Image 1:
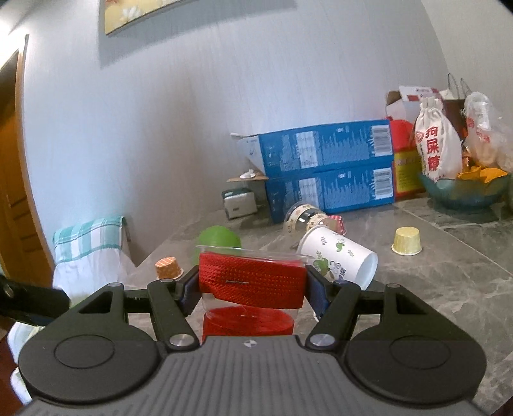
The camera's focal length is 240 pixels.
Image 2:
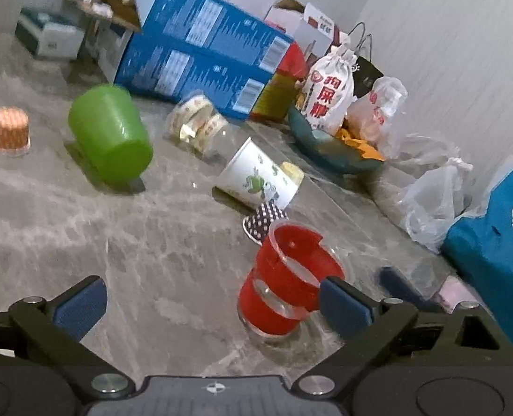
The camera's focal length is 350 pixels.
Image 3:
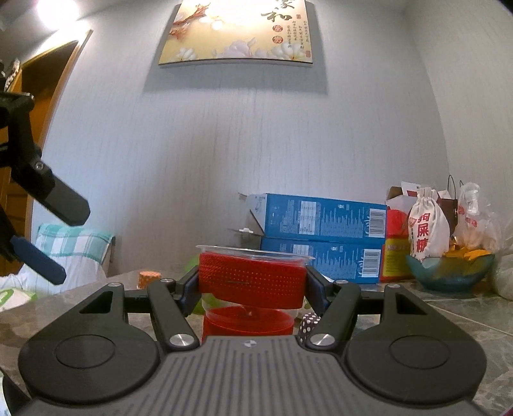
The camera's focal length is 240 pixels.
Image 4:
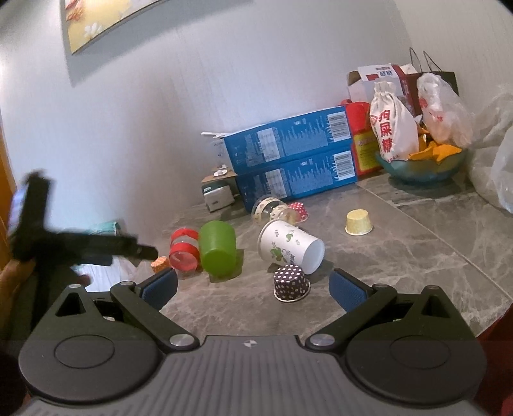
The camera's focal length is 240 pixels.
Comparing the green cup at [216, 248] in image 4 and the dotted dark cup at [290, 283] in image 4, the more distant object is the green cup.
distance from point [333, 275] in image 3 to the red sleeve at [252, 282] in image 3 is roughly 48.1 cm
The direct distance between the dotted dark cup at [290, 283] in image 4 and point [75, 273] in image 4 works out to 24.8 cm.
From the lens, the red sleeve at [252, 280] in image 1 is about 11.9 cm away.
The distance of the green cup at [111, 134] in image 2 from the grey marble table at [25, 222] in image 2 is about 11.5 cm.
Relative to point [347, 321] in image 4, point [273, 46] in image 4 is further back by 63.0 cm.
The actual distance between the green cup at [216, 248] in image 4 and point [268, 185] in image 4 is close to 27.6 cm.
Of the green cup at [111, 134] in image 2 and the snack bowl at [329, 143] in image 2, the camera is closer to the green cup.
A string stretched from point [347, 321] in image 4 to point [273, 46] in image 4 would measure 88.8 cm.
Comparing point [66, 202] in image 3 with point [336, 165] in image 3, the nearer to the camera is point [66, 202] in image 3.
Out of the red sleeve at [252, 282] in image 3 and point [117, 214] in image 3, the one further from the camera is point [117, 214] in image 3.
